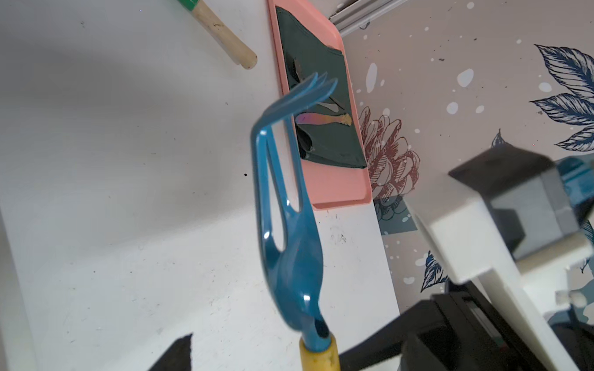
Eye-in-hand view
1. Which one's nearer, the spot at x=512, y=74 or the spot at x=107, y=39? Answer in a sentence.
The closer one is the spot at x=107, y=39.
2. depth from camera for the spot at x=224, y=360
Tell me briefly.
27.6 cm from the camera.
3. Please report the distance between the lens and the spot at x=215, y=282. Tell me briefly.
About 28.4 cm.
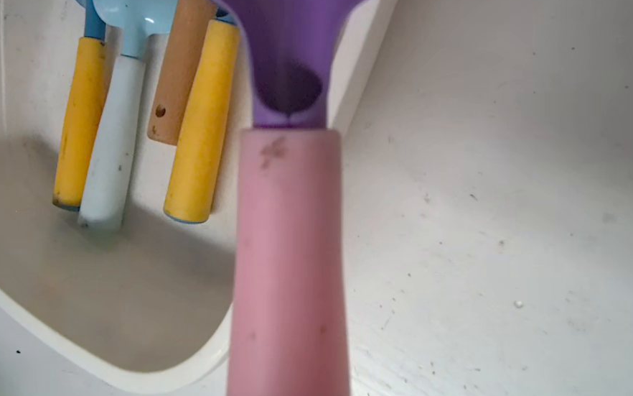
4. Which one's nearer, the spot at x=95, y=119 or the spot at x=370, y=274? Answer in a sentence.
The closer one is the spot at x=370, y=274.
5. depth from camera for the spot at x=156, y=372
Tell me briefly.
19.1 cm from the camera.
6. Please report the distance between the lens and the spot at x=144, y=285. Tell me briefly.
About 26.2 cm.
